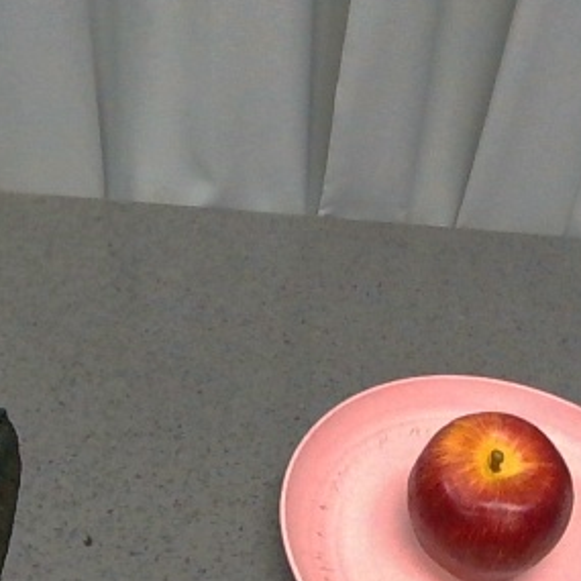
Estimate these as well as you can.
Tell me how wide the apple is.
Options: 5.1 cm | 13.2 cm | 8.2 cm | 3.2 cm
8.2 cm
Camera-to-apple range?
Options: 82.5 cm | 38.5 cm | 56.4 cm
38.5 cm
